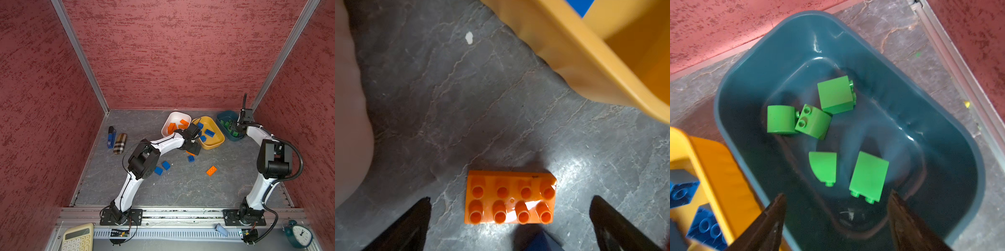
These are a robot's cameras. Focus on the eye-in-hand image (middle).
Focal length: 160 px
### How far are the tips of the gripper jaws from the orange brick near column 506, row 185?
2 cm

